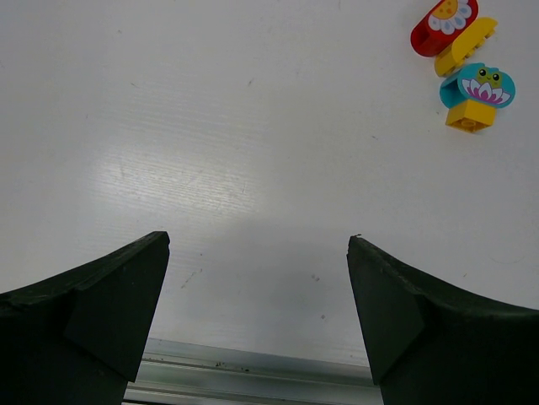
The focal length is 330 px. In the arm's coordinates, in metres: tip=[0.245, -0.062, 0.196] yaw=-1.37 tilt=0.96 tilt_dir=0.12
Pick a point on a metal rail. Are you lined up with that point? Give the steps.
Metal rail: pixel (253, 384)
Spot straight below the gripper: (242, 236)
Gap right in the image ≈ 0.013 m
Gap up in the image ≈ -0.153 m
Image right, in the arm's axes = (cos(yaw), sin(yaw)) = (cos(-1.37), sin(-1.37)) = (0.199, -0.980)
Image up, in the arm's axes = (-sin(yaw), cos(yaw)) = (0.980, 0.199)
Move = gap right · image right + gap up · image up = 0.013 · (0.199, -0.980) + (-0.153) · (0.980, 0.199) = (-0.147, -0.043) m
Goal = tip + move = (0.245, -0.062) + (-0.147, -0.043) = (0.098, -0.105) m
Length of the move = √((-0.147)² + (-0.043)²) = 0.153 m
Lined up (within 0.02 m)? 0.153 ≥ 0.02, so no
